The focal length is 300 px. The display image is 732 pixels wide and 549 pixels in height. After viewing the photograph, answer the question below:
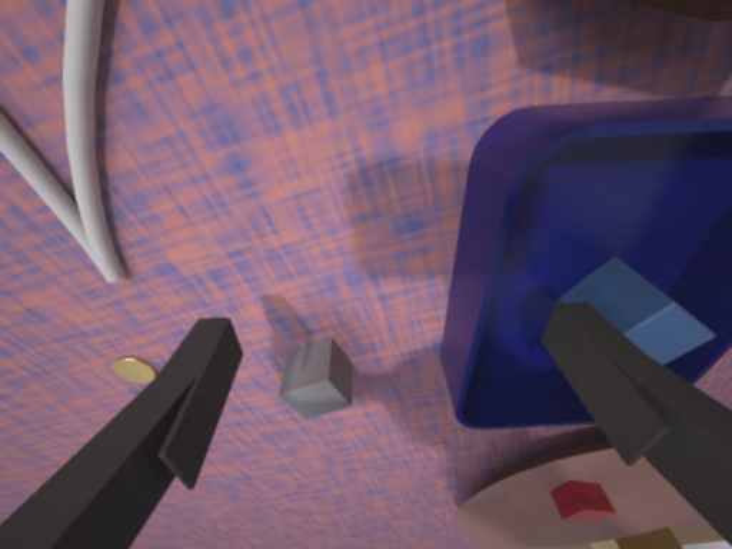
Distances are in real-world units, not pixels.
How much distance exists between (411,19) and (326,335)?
111 mm

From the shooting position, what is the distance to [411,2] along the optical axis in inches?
2.75

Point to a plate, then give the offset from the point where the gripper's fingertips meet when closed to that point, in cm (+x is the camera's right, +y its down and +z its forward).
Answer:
[539,518], offset (14.4, 19.7, 17.4)

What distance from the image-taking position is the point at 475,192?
88 millimetres

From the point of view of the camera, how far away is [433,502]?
0.256 meters

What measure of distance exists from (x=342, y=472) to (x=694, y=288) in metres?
0.220

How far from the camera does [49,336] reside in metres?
0.130

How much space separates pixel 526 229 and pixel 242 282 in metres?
0.104

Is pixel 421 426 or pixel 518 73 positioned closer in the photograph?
pixel 518 73

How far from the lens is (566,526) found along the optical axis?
269 millimetres

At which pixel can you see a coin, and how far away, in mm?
(135,369), 141 mm

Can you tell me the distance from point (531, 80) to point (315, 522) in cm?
35.3

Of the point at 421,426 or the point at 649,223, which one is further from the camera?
the point at 421,426

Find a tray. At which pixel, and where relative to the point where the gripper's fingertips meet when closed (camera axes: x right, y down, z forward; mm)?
[575,233], offset (63, -31, 12)

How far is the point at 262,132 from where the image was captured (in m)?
0.085

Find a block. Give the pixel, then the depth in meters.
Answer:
(318, 379), 0.119 meters

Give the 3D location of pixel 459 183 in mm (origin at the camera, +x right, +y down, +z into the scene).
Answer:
(29, -29, 95)

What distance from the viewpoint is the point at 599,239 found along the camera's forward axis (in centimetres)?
10.5

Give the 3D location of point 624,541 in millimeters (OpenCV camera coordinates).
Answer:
(952, 984, 1117)

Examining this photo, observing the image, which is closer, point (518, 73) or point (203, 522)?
point (518, 73)

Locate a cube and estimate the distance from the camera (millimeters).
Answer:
(639, 310), 94 millimeters

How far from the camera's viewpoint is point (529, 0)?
7.0 centimetres
